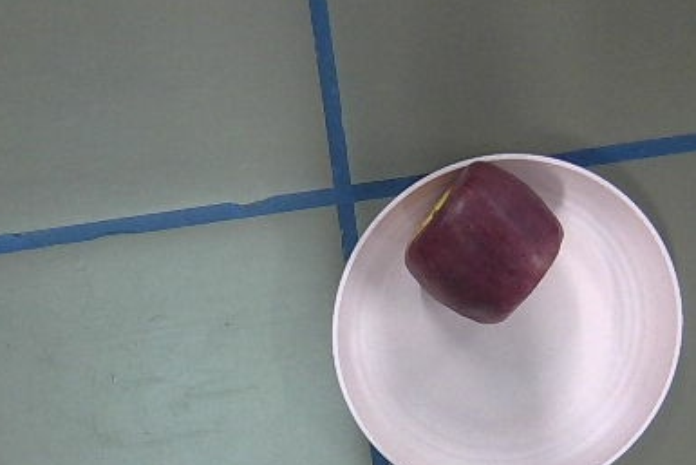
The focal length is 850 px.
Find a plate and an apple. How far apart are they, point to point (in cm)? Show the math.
Plate: at (519, 397), depth ≈ 50.0 cm
Apple: at (487, 241), depth ≈ 41.0 cm
Offset across the image ≈ 8.6 cm
Depth offset = 50.0 − 41.0 = 9.0 cm
Straight-line distance = √(offset across the image² + depth offset²) = √(8.6² + 9.0²) = 12.4 cm
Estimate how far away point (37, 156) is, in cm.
47.0
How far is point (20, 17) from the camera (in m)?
0.455
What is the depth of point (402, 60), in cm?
46.5
